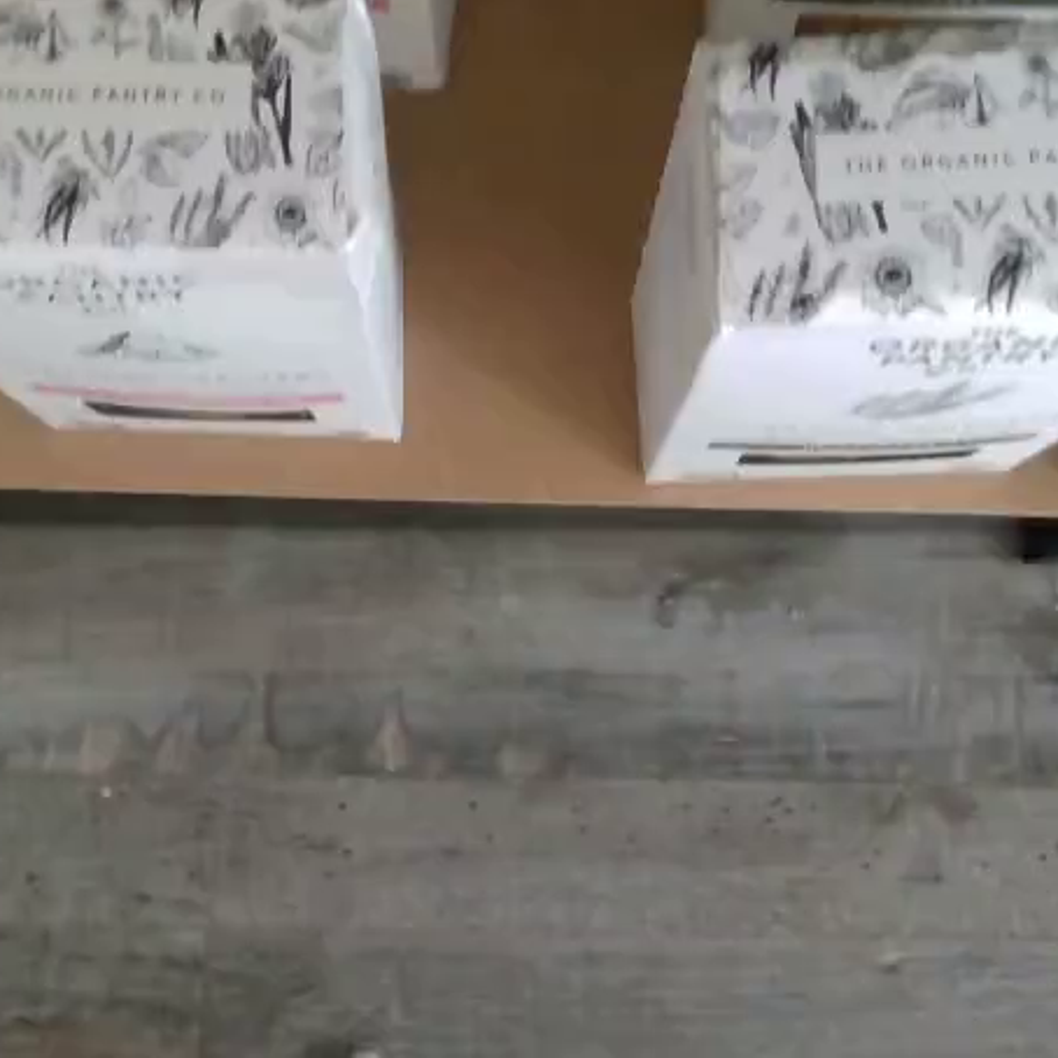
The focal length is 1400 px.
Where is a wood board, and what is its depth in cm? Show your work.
Position in the image: (525, 171)
Endpoints: (448, 503), (459, 18)
Size in the image = sqrt((459 - 448)**2 + (503 - 18)**2) = 485 px
Physical size ~ 17.3 cm
Depth = focal length * physical size / size in the image = 1400 * 17.3 / 485 = 49.9 cm
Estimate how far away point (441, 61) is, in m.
0.483
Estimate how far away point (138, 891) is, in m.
0.518
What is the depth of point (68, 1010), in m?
0.511
